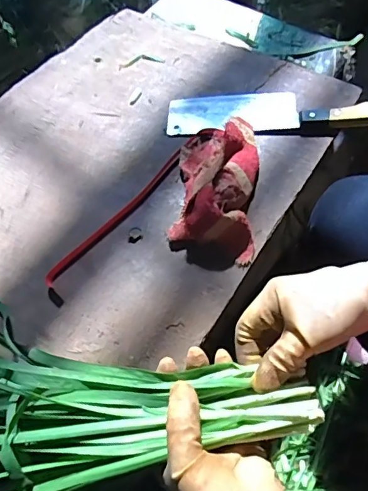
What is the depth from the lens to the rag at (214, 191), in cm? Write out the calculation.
Edges: (244, 120), (236, 265)
Real span across the line of sight ≈ 17.1 cm
Span in pixels = sqrt((244 - 236)^2 + (265 - 120)^2) = 145 px
Focal length ≈ 450 px
Distance = focal length * real span / span in pixels = 450 * 17.1 / 145 = 53.1 cm
